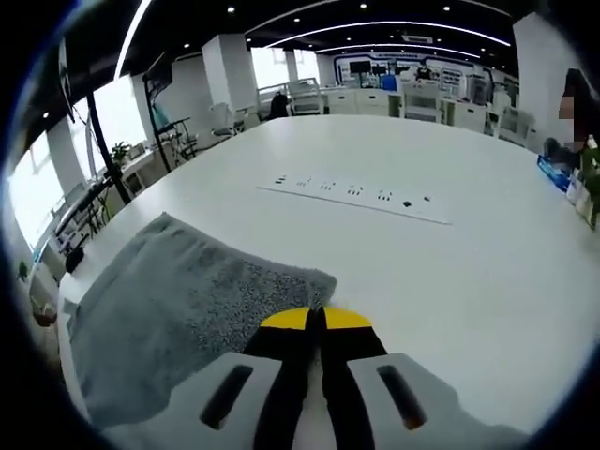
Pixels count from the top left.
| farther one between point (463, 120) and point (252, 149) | point (463, 120) |
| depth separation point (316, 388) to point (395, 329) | 2.9 centimetres |
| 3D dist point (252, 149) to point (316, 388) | 53.5 centimetres |
